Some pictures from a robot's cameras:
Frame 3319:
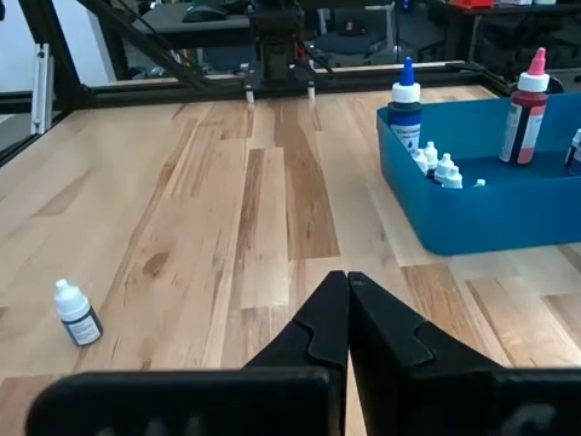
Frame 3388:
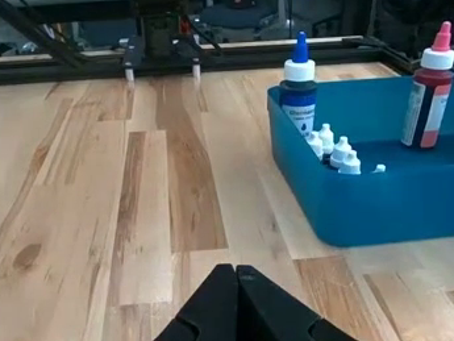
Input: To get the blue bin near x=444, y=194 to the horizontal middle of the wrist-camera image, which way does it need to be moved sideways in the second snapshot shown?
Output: left
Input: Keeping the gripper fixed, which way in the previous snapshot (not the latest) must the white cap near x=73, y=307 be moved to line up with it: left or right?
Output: right
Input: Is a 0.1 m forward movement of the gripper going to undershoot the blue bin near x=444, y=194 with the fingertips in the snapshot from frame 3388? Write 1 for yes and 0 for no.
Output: 1
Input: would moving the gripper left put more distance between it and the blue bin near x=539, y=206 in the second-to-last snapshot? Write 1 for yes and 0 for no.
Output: 1
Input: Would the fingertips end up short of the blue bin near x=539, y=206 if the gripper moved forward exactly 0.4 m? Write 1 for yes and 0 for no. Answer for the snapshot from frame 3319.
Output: 0
